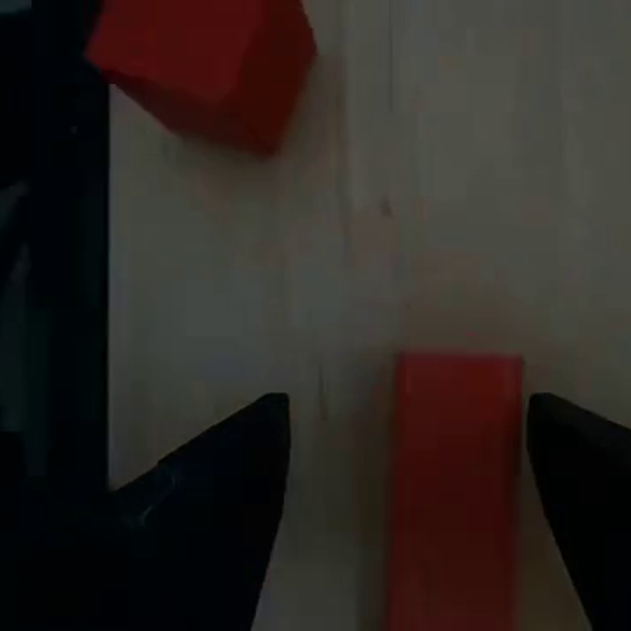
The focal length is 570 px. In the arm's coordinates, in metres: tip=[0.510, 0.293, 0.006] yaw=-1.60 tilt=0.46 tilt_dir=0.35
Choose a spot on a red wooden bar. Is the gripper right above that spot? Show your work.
Red wooden bar: pixel (460, 474)
Spot straight below the gripper: (413, 414)
Gap right in the image: about 0.008 m
Gap up in the image: about -0.009 m
Image right, in the arm's axes = (cos(yaw), sin(yaw)) = (cos(-1.60), sin(-1.60)) = (-0.029, -1.000)
Image up, in the arm's axes = (-sin(yaw), cos(yaw)) = (1.000, -0.029)
Move = gap right * image right + gap up * image up = 0.008 * (-0.029, -1.000) + (-0.009) * (1.000, -0.029) = (-0.009, -0.008) m
Goal = tip + move = (0.510, 0.293) + (-0.009, -0.008) = (0.501, 0.285) m
Length of the move = sqrt((-0.009)^2 + (-0.008)^2) = 0.012 m
Lined up (within 0.02 m)? 0.012 < 0.02, so yes
